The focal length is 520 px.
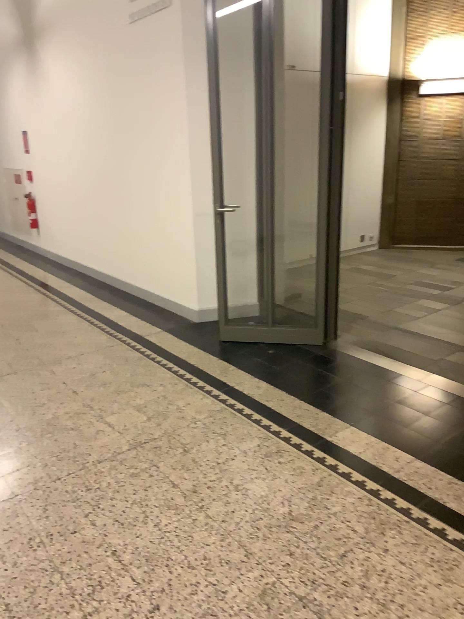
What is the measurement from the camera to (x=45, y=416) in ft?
9.88

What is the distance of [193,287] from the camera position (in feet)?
14.8

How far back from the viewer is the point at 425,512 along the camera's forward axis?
84.1 inches

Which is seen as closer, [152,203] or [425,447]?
[425,447]

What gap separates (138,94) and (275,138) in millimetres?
1694

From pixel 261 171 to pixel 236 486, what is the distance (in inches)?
90.5

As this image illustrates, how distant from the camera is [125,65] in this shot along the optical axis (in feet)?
15.3

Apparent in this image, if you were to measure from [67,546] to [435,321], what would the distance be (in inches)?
133

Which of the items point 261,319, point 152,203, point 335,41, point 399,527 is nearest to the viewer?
point 399,527

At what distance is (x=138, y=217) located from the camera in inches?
197

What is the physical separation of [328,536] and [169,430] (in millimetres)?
1097

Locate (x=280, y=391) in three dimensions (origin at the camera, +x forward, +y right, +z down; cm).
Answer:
(322, 31, 56)

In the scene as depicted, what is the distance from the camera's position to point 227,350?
12.7 ft

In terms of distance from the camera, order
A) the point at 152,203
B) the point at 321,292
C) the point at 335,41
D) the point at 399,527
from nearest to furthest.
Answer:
the point at 399,527 → the point at 335,41 → the point at 321,292 → the point at 152,203

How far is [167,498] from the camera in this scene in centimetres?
227

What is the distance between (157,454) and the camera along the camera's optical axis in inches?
102

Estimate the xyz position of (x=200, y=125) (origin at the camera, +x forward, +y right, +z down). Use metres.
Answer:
(4.03, -0.24, -1.38)

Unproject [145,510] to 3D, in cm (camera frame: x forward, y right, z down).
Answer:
(220, -37, 88)

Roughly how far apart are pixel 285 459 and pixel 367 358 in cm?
140

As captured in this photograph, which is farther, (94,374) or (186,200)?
(186,200)

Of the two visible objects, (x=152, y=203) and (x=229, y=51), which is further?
(x=152, y=203)

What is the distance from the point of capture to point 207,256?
439 cm

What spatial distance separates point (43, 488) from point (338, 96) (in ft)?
9.65
